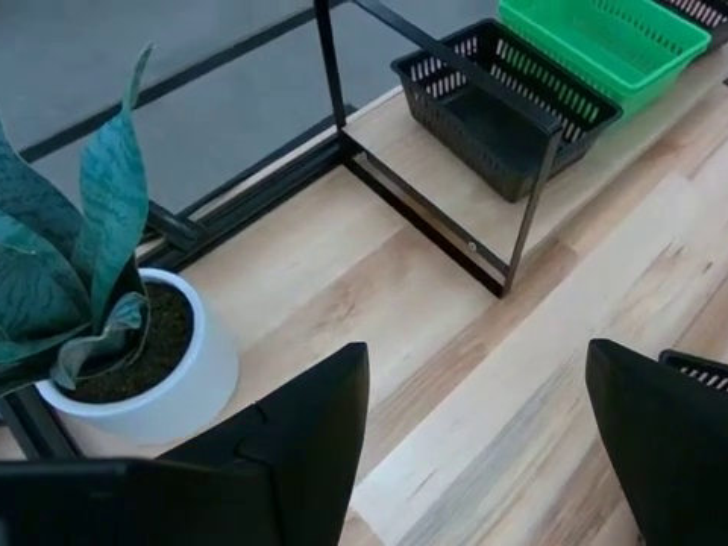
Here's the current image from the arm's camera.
### Is the potted plant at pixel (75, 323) within 0.5 m of the gripper's fingertips in a straight line? (yes/no)
yes

### On the screen, to get to the white pot at pixel (166, 414), which vertical direction does the potted plant need to take?
down

### Do the jaws appear to the left of the white pot at pixel (166, 414)? (yes/no)
no

